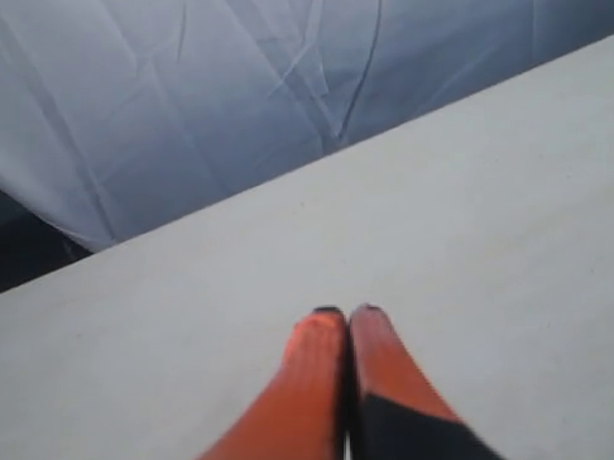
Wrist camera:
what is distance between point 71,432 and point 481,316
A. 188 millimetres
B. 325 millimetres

B

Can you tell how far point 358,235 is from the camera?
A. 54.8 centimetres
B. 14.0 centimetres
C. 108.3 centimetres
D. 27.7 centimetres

A

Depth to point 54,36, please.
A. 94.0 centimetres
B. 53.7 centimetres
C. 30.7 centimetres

B

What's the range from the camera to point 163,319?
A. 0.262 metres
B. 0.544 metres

B

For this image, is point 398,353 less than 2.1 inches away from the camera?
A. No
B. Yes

A

